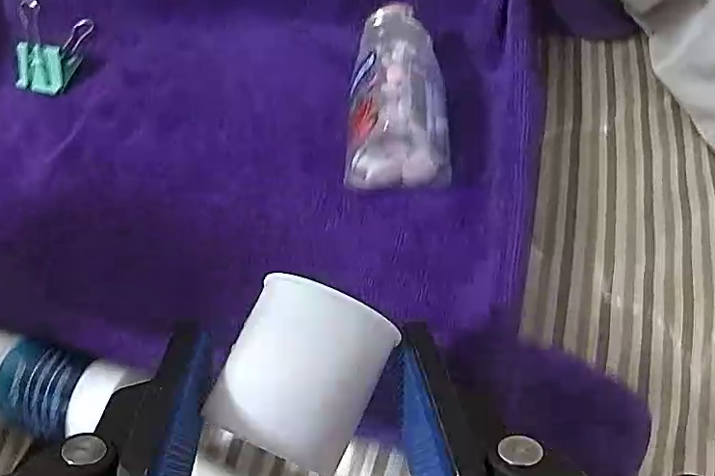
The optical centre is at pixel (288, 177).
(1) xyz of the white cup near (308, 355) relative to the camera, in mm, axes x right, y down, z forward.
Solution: (1, 31, 105)
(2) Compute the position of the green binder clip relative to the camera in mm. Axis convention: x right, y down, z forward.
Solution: (-145, -68, 310)
